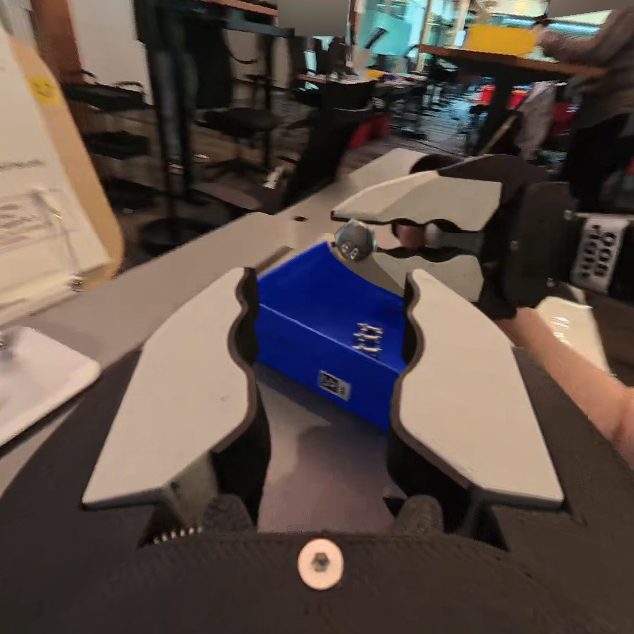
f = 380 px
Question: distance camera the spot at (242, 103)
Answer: ~4.31 m

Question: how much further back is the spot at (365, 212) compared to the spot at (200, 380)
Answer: ~0.09 m

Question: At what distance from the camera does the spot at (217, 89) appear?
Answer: ~2.67 m

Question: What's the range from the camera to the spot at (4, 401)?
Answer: ~0.43 m

